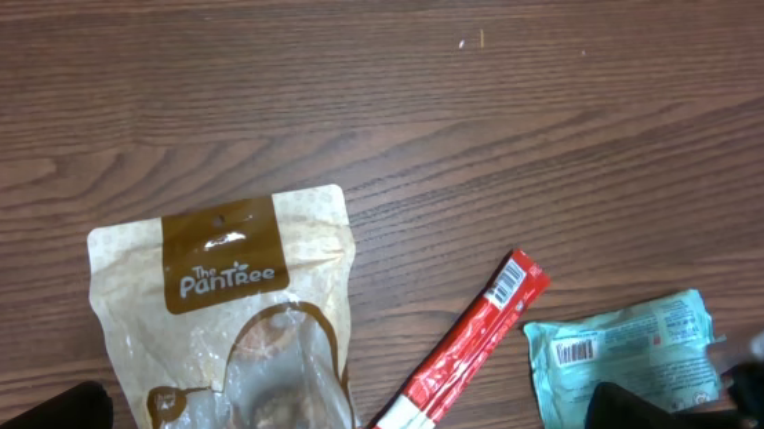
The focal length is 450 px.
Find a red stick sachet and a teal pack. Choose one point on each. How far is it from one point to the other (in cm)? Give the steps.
Red stick sachet: at (437, 384), depth ≈ 28.6 cm
Teal pack: at (633, 346), depth ≈ 29.7 cm
Offset across the image ≈ 13.5 cm
Depth offset = 29.7 - 28.6 = 1.1 cm
Distance = √(offset across the image² + depth offset²) = √(13.5² + 1.1²) = 13.5 cm
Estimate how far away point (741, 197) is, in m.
0.343
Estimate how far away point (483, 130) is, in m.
0.314
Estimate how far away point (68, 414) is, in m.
0.077
